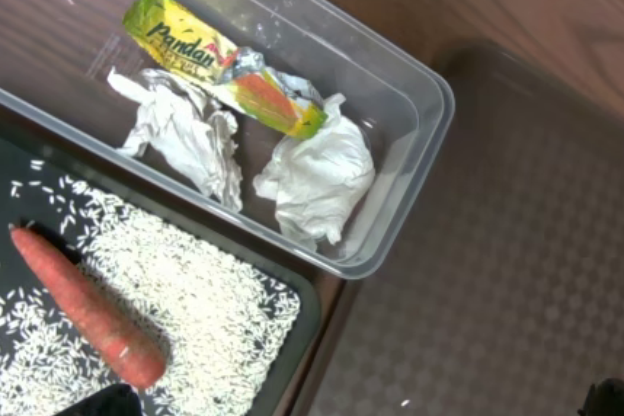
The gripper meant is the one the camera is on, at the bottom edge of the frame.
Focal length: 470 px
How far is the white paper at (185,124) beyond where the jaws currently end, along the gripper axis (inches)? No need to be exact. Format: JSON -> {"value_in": 9}
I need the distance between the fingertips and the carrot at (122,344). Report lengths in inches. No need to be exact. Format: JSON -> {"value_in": 10}
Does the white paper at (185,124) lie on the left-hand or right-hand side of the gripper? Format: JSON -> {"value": "left"}
